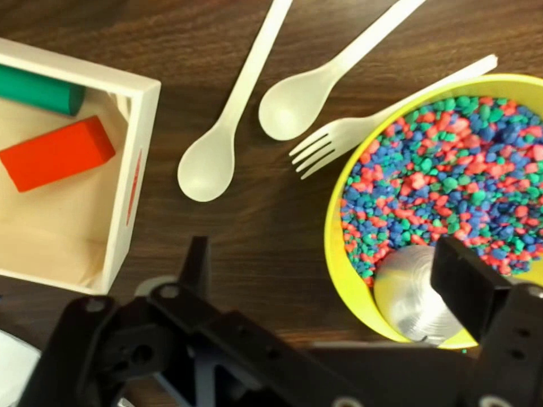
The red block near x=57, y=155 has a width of 3 cm.
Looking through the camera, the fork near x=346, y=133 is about 29 cm away.
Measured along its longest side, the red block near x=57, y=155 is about 7 cm.
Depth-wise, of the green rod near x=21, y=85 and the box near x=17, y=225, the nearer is the green rod.
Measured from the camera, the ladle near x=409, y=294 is 27 cm away.
